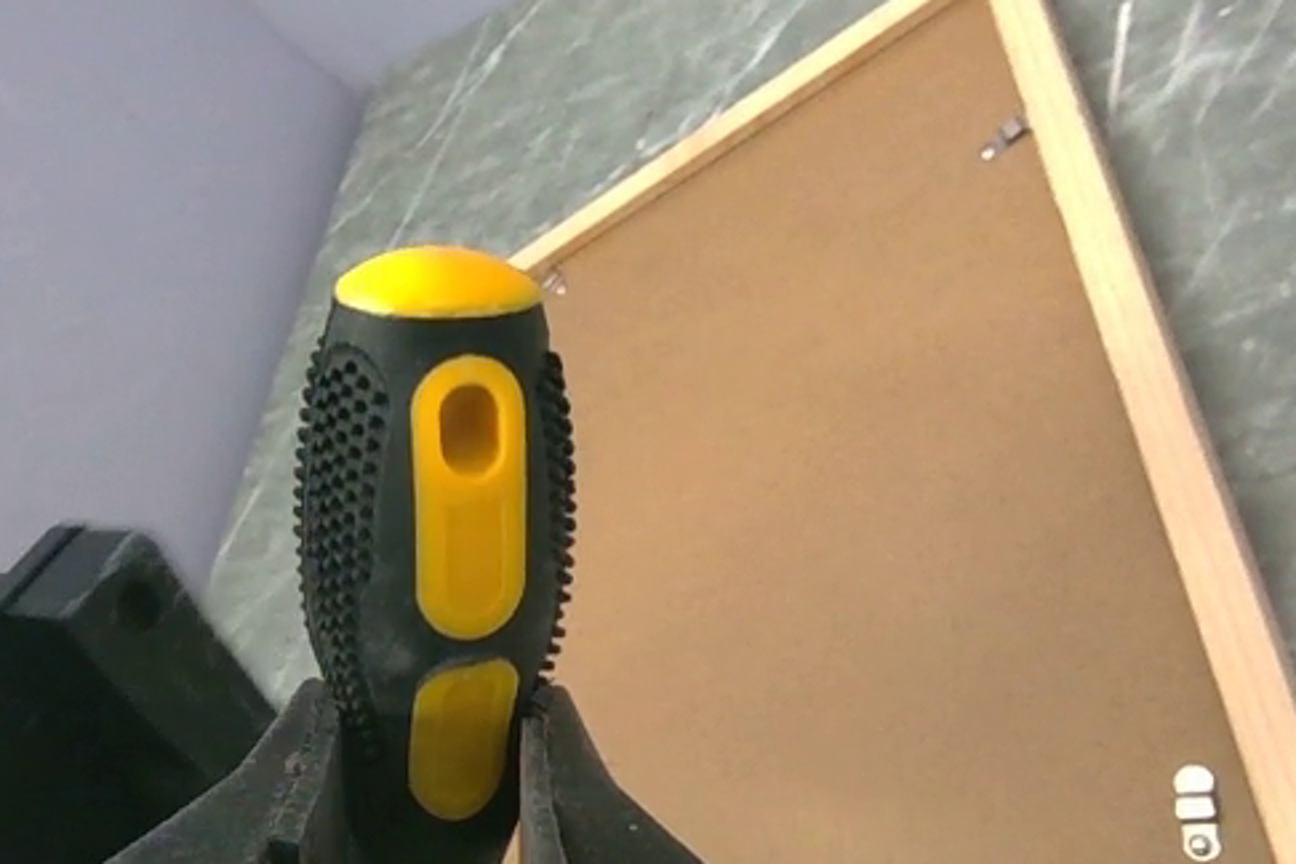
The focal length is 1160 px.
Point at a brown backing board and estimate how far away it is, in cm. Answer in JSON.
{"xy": [926, 630], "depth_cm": 35.6}
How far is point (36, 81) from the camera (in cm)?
68.2
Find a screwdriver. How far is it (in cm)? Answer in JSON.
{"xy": [430, 457], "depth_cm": 11.6}
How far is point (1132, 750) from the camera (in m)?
0.30
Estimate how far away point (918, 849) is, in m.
0.34
